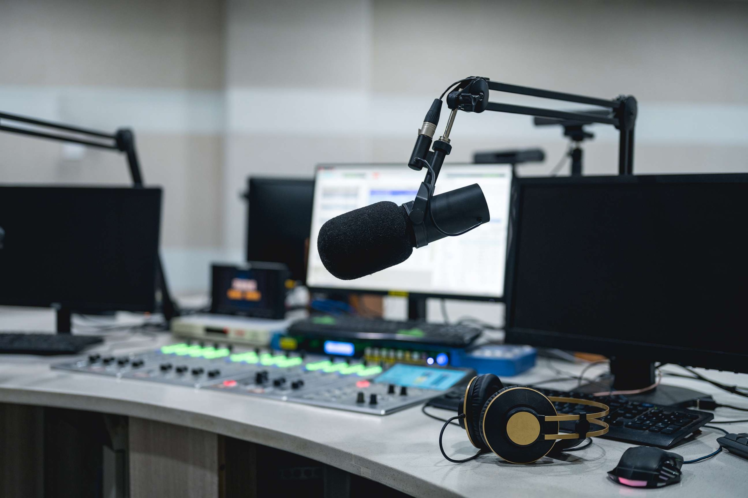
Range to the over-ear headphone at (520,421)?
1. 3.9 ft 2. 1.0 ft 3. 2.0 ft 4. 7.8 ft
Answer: 1. 3.9 ft
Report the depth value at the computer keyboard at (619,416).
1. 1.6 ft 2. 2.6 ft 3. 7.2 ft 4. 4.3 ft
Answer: 4. 4.3 ft
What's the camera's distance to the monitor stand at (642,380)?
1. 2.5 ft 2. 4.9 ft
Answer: 2. 4.9 ft
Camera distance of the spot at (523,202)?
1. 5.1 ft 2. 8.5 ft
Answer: 1. 5.1 ft
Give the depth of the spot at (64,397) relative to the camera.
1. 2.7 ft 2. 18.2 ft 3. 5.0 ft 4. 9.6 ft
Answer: 3. 5.0 ft
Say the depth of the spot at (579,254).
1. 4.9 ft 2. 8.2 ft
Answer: 1. 4.9 ft
